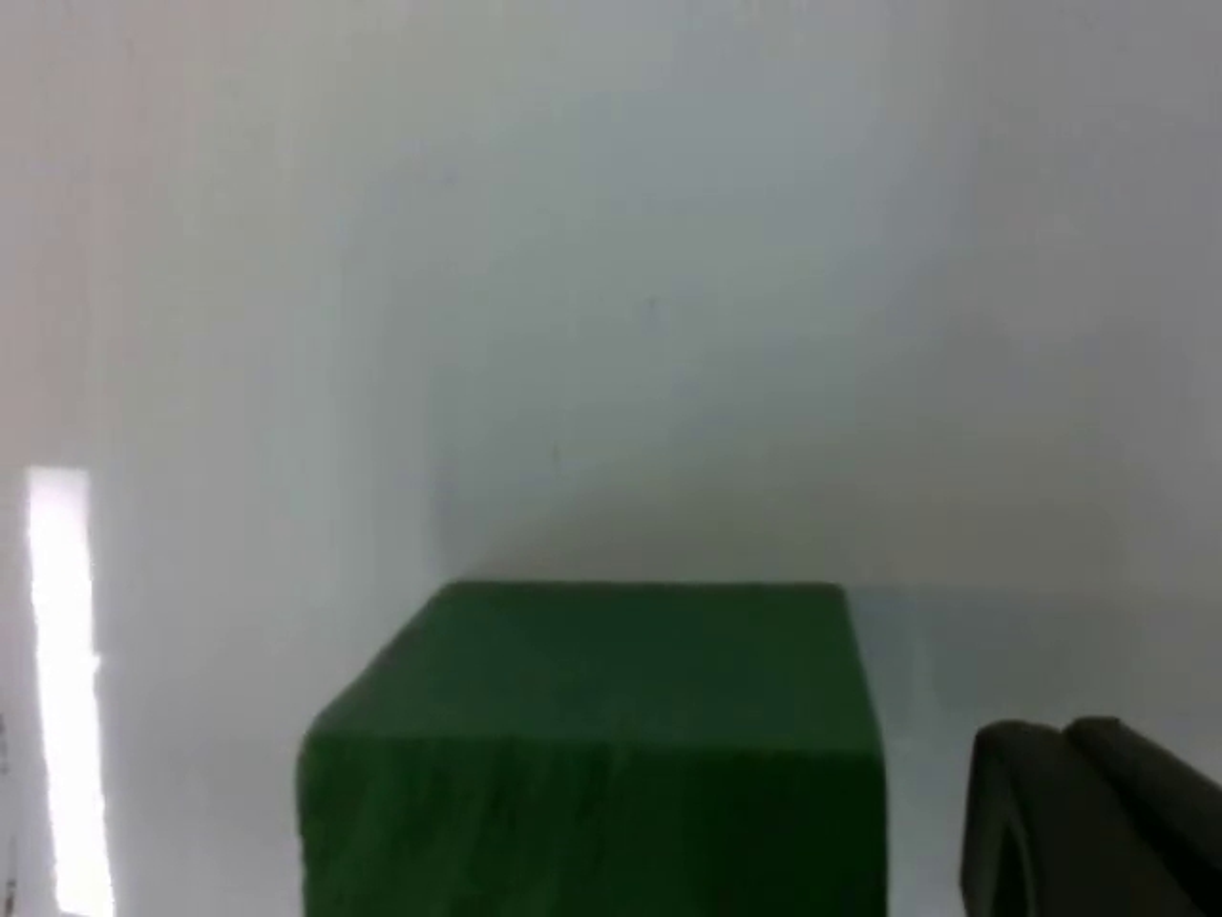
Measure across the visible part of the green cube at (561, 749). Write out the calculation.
True size ~ 4.8 cm
Edge pixels: (300, 749), (881, 749)
Size in pixels = 881 - 300 = 581 px
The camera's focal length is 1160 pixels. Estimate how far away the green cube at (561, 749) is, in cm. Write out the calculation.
Distance = focal length * true size / size in pixels = 1160 * 4.8 / 581 = 9.6 cm
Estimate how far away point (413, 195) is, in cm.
14.0
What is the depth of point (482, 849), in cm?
9.7
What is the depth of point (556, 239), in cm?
13.8
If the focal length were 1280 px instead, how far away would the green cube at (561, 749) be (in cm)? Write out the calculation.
Distance = focal length * true size / size in pixels = 1280 * 4.8 / 581 = 10.6 cm
